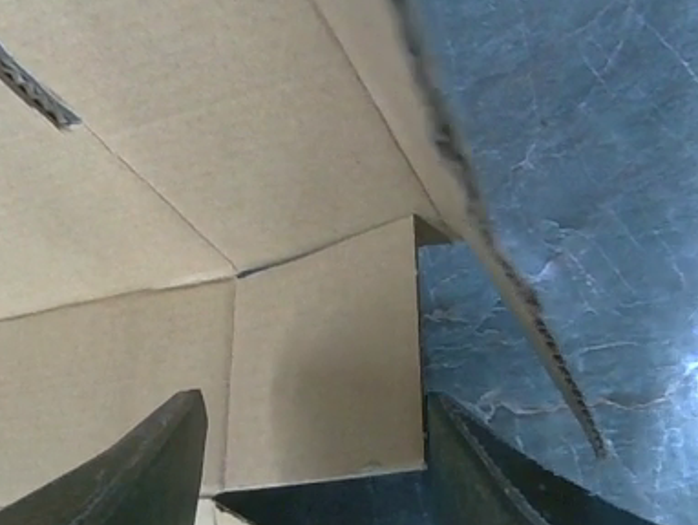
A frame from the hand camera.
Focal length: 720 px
How much distance separates the camera from pixel (360,295)? A rough figure will do. 162 mm
How distant is pixel (348,125) from pixel (503,121)? A rough figure will do. 53 mm
Judge whether pixel (503,121) lies more than 70 mm away from the camera. Yes
I need to know: is pixel (348,125) over 100 mm from the camera? Yes
What's the distance to pixel (691,278) from the camera position? A rough figure will do. 161 mm
Quick one: depth of pixel (315,335)? A rough figure will do. 164 mm
is the camera less than 70 mm away from pixel (415,427) No
how far away is pixel (415,427) from pixel (13,125)
A rough figure will do. 99 mm
